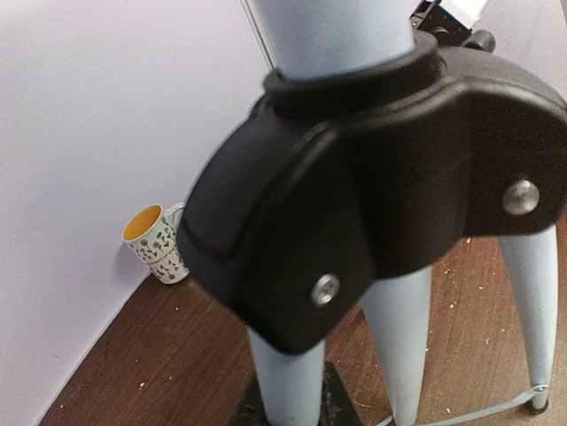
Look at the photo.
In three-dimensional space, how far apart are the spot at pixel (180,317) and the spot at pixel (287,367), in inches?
17.1 inches or so.
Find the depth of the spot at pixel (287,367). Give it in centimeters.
Close to 5.7 centimeters.
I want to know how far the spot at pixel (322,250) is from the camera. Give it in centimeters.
The depth is 5.1 centimeters.
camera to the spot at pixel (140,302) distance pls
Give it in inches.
19.4 inches or so.
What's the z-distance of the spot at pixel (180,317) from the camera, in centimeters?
Its depth is about 43.5 centimeters.
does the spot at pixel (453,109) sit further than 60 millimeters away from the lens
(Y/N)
N
